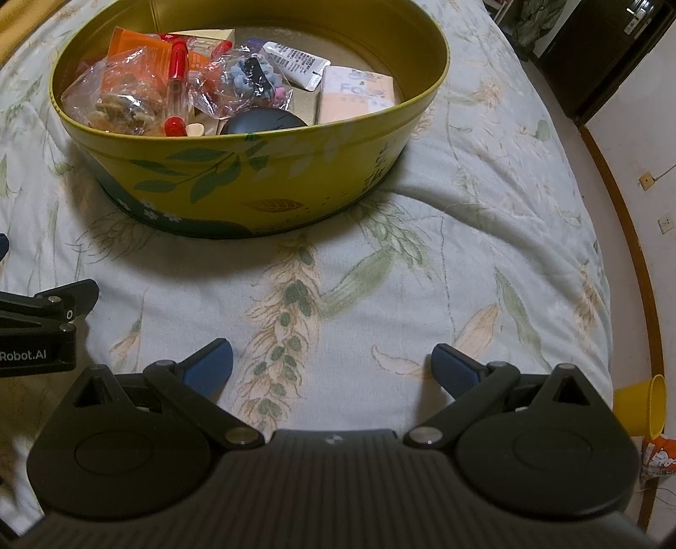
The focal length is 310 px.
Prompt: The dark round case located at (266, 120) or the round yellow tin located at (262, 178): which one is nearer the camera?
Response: The round yellow tin

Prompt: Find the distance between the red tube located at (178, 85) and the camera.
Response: 13.5 centimetres

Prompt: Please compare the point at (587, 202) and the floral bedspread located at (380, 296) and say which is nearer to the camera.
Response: The floral bedspread located at (380, 296)

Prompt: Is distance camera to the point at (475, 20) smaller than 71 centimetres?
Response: Yes

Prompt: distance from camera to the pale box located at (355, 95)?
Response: 18.6 centimetres

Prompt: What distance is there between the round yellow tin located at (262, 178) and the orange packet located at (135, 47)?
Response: 14.1 centimetres

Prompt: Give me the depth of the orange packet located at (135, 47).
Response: 13.2 centimetres

